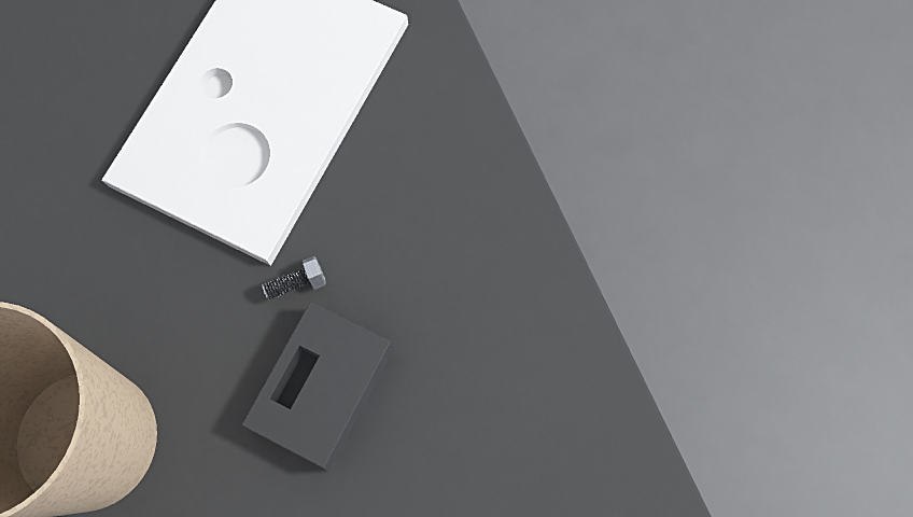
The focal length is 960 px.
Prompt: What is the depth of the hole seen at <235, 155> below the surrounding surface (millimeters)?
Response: 6 mm

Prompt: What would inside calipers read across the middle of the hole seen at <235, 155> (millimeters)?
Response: 39 mm

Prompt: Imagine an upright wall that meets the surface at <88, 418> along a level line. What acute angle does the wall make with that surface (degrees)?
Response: 4°

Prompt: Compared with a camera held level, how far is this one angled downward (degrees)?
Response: 74°

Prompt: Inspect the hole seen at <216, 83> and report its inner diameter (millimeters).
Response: 19 mm

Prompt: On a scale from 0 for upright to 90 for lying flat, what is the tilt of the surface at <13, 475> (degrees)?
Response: 5°

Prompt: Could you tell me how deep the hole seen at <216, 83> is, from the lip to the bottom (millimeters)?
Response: 9 mm

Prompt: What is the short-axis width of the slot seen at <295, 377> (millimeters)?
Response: 12 mm

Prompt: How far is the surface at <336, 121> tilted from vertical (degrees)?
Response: 90°

